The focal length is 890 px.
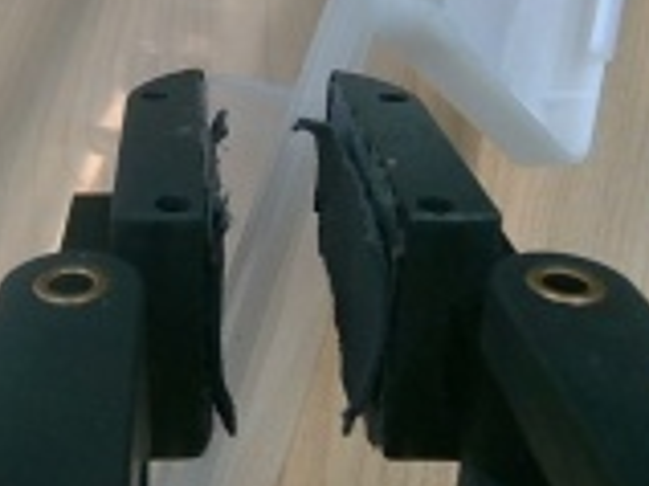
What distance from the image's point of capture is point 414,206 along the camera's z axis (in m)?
0.082

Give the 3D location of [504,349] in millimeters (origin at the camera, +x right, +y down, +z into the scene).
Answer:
(14, 8, 75)

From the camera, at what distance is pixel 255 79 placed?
0.230m

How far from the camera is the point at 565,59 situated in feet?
0.553

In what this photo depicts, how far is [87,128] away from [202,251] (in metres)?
0.156

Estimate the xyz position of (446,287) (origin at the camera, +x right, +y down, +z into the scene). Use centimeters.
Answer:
(1.1, 0.4, 8.3)

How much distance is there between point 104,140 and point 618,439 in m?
0.183

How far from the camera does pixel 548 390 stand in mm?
68

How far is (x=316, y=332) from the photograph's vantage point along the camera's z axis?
202mm

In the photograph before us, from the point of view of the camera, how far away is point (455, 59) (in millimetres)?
131

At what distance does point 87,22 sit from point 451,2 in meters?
0.145

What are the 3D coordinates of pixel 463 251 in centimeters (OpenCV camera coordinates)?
(1.2, 0.1, 8.2)

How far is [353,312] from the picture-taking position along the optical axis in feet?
0.309

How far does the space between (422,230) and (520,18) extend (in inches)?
3.49

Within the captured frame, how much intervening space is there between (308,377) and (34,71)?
11.3 cm

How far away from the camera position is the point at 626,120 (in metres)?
0.223

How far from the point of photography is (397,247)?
82mm
